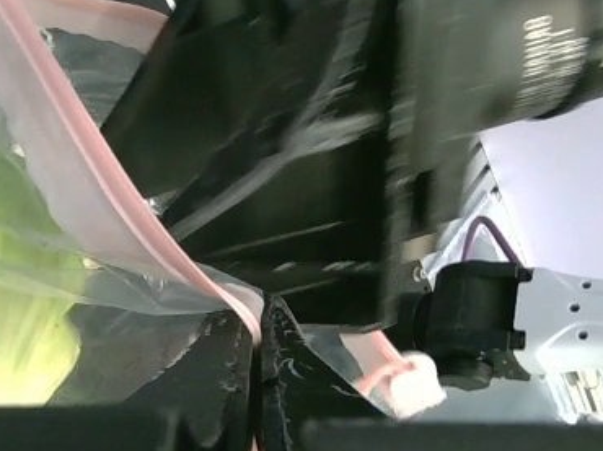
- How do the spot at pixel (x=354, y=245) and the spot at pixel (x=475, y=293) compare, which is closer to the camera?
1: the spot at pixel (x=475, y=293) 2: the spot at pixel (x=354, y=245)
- 2
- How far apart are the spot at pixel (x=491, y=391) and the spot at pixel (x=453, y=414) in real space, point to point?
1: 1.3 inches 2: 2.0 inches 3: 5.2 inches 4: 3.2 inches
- 4
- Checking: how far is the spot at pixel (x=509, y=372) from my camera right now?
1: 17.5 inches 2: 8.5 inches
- 1
